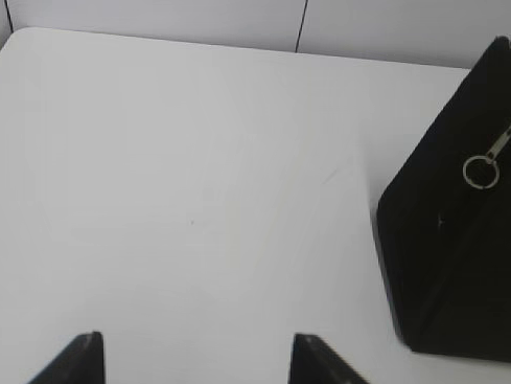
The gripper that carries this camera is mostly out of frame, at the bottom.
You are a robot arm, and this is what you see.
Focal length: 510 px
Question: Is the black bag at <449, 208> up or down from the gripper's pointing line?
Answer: down

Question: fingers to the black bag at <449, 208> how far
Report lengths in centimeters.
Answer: 28 cm

